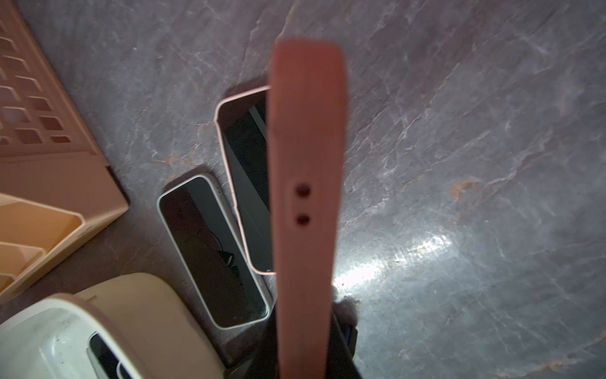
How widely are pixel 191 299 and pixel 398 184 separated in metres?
0.252

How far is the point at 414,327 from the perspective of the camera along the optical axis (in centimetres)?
18.7

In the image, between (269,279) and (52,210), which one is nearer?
(269,279)

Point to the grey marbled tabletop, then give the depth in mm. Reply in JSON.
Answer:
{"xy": [459, 164], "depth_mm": 154}

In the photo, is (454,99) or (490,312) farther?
(490,312)

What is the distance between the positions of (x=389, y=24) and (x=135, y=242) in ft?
1.069

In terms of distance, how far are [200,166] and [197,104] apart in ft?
0.179

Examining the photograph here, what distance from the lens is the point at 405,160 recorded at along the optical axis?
163 millimetres

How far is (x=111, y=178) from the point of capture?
235 mm

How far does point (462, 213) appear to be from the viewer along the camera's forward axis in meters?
0.160

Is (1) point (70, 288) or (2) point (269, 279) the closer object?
(2) point (269, 279)

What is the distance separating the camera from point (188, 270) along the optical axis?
9.04 inches

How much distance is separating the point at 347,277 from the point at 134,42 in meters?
0.288

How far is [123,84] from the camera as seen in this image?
21.5 centimetres

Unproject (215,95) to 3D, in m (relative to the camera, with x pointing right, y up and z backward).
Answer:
(-0.076, 0.076, -0.192)

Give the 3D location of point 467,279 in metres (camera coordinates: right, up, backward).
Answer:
(0.134, -0.069, -0.168)

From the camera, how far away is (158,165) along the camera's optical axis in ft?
0.735

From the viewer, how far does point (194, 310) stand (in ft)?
0.814
